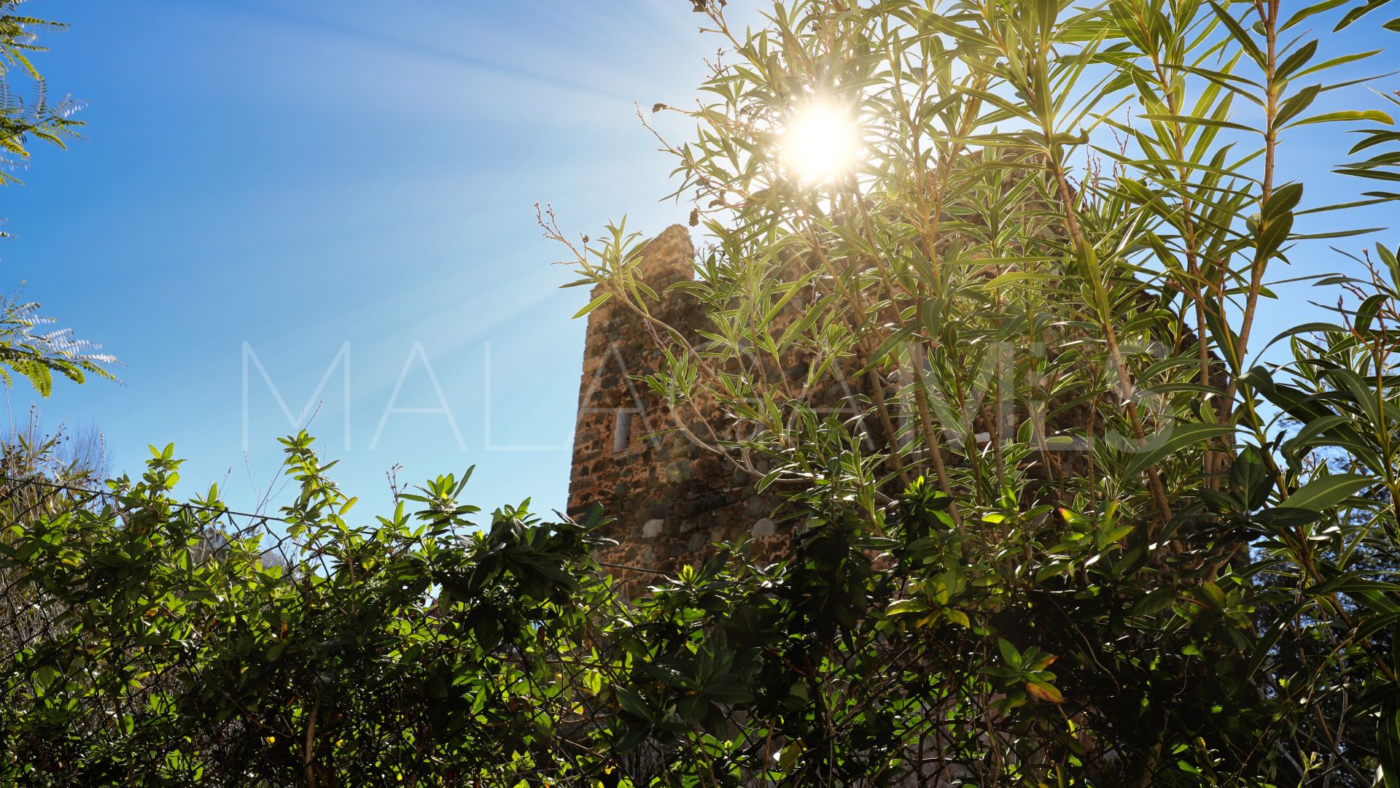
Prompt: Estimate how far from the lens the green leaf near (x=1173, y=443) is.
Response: roughly 41.5 in

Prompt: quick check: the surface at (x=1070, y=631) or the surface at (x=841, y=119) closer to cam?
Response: the surface at (x=1070, y=631)

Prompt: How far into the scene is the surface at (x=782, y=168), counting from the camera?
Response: roughly 61.5 in

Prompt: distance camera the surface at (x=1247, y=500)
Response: roughly 40.2 in

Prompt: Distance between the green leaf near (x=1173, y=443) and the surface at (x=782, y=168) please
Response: roughly 30.7 in

